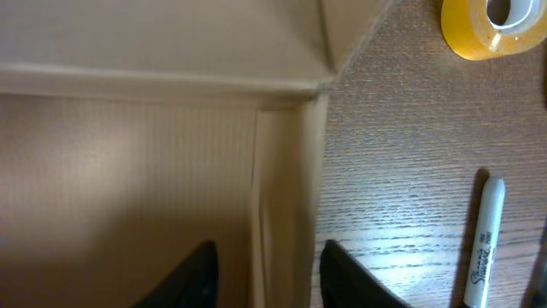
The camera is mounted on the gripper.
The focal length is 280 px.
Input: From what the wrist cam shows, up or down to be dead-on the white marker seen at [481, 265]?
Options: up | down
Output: down
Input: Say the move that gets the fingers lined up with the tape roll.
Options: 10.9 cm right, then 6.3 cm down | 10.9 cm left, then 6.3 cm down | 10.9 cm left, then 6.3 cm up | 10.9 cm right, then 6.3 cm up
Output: 10.9 cm right, then 6.3 cm up
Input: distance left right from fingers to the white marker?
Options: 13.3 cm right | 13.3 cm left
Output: 13.3 cm right
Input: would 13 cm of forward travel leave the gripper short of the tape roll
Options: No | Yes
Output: No
